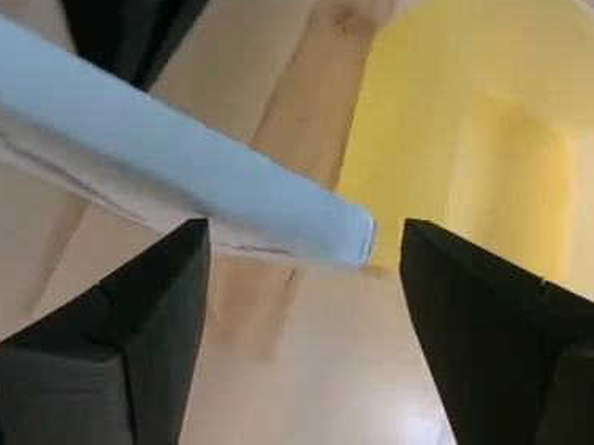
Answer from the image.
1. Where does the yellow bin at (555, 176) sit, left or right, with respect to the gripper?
Right.
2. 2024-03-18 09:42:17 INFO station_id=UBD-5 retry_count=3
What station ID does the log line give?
The station ID is UBD-5.
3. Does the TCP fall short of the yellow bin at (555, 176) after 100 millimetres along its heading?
Yes.
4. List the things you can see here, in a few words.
Light-blue object, yellow container, black gripper fingers, wooden surface
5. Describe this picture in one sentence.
A blurry close-up shows a long light-blue and white object near two dark gripper fingers, with a yellow container on a wooden surface behind it.
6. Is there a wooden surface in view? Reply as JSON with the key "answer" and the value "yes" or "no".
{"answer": "yes"}
